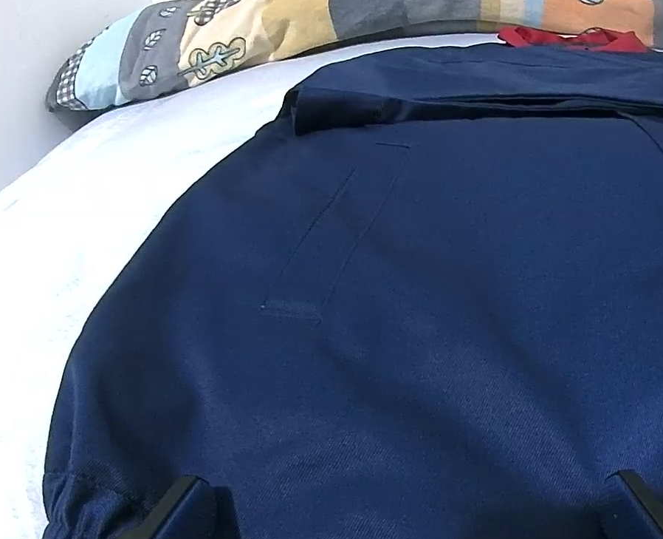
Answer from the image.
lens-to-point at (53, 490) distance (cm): 10.8
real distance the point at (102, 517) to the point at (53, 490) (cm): 2.6
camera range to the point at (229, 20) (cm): 65.9
